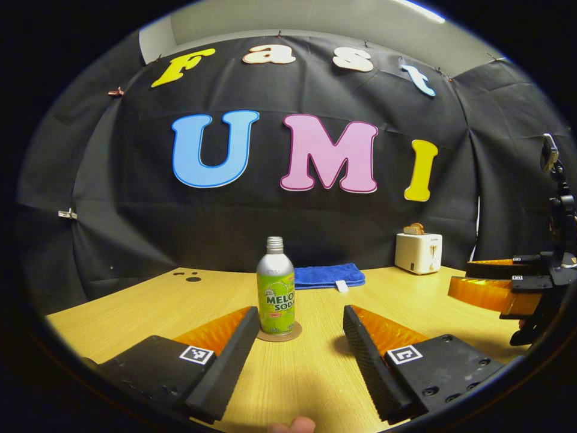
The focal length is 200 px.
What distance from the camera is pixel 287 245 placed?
2.067 feet

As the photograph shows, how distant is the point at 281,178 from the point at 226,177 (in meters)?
0.17

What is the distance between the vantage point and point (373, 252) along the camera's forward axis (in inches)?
26.41

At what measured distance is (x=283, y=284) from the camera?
0.27 meters

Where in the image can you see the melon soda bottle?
[275,286]

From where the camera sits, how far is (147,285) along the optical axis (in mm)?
417

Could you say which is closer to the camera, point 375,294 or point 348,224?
point 375,294

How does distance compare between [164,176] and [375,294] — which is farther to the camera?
[164,176]

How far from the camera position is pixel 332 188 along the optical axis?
0.61 meters

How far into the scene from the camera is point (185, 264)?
606 millimetres

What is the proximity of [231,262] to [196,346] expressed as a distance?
0.57 metres

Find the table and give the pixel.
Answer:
(302,373)

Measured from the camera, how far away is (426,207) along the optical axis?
65.9 centimetres

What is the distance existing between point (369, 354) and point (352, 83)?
34.93 inches

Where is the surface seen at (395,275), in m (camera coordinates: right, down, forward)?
(0.373, 0.233, 0.569)

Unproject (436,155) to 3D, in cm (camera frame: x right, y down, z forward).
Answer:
(64.7, -31.5, 62.7)

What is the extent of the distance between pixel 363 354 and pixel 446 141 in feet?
3.29

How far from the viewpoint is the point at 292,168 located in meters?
0.58

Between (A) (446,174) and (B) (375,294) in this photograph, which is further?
(A) (446,174)
